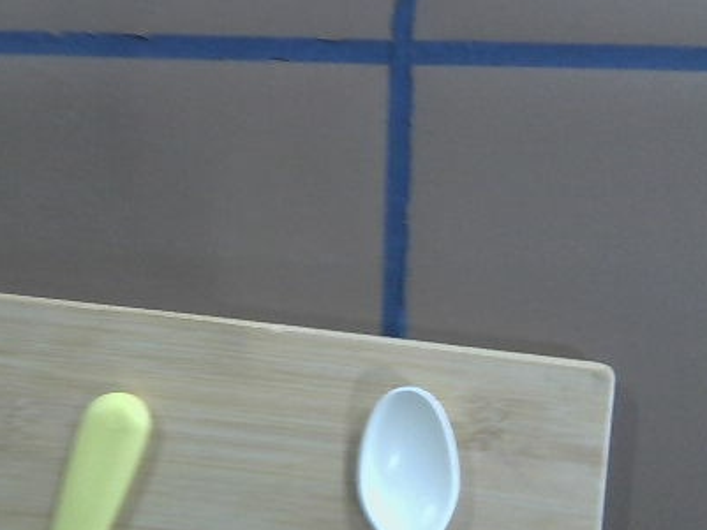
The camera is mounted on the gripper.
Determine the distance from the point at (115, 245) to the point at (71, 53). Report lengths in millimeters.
approximately 70 mm
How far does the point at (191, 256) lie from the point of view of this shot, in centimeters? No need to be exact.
approximately 28 cm
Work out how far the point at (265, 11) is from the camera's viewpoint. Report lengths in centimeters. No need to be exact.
approximately 28 cm
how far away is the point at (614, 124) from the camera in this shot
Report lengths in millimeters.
approximately 277 mm
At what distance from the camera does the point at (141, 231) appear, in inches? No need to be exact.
approximately 11 in
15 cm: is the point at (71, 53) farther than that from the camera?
yep
